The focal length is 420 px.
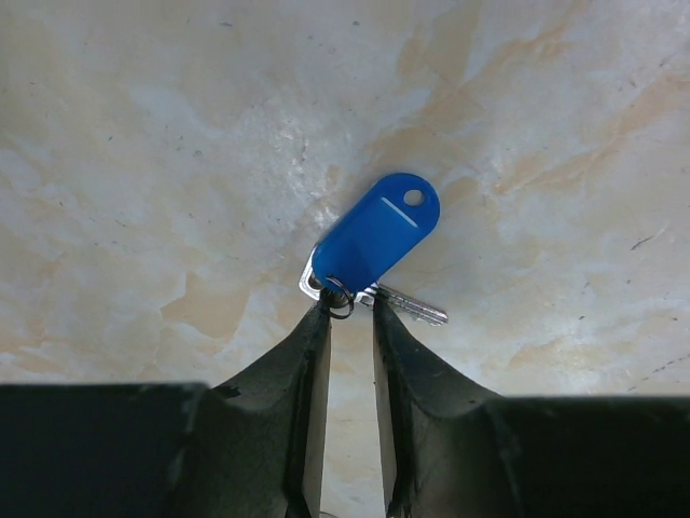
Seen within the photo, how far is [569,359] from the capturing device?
5.86 inches

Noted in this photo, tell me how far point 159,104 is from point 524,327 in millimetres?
136

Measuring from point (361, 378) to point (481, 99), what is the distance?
0.378 feet

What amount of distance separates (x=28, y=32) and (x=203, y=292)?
0.09 m

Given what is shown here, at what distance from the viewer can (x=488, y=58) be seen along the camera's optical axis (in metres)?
0.10

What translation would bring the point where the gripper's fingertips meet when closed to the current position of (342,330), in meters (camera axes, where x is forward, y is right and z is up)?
(0.010, -0.004, -0.008)

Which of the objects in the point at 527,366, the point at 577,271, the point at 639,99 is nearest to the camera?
the point at 639,99

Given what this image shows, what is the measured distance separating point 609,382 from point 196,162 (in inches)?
6.38

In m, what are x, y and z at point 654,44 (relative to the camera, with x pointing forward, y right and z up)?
(0.093, 0.068, 0.048)

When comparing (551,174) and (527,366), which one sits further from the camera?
(527,366)

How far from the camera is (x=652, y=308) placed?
13.1 centimetres

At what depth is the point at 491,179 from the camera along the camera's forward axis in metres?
0.12

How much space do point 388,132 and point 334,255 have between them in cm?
4.2

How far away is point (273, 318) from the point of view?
16.2 cm

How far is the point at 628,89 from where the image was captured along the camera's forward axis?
0.324 ft

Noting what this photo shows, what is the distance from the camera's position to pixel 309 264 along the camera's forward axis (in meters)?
0.14

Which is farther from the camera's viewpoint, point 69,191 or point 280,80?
point 69,191

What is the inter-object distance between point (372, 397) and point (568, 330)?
0.271 ft

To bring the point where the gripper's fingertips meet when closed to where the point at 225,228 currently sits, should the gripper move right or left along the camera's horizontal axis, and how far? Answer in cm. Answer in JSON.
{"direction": "left", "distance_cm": 4.3}

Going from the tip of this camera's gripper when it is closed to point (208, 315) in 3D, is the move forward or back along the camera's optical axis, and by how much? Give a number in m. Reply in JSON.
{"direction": "forward", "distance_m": 0.018}

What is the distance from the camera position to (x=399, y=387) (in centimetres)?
7.8

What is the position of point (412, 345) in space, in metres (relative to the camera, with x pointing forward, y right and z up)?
(0.104, 0.015, -0.021)

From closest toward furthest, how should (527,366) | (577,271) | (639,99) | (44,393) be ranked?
1. (44,393)
2. (639,99)
3. (577,271)
4. (527,366)

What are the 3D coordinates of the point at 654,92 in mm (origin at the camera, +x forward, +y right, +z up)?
(98, 72, 39)

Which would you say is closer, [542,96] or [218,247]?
[542,96]

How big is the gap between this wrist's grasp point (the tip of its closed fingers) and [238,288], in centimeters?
4.4

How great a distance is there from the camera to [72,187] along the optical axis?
143 mm
